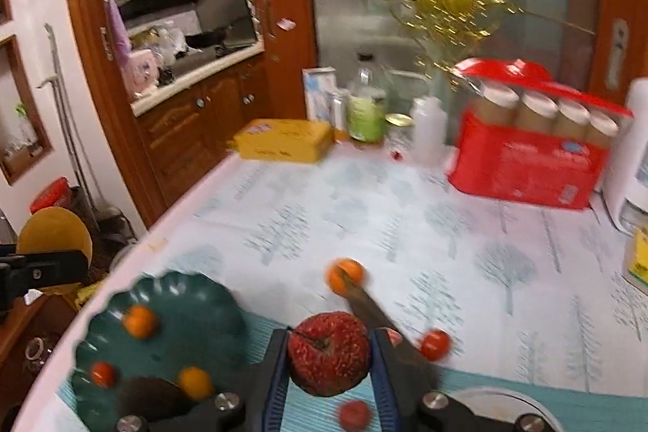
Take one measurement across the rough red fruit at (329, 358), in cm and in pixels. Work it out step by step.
Physical span ≈ 3.0 cm
Opposite edges: (323, 312), (335, 395)
Span in pixels = √((335 - 323)² + (395 - 312)²) = 84 px
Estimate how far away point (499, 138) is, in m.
0.415
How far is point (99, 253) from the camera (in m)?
1.182
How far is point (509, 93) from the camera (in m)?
0.380
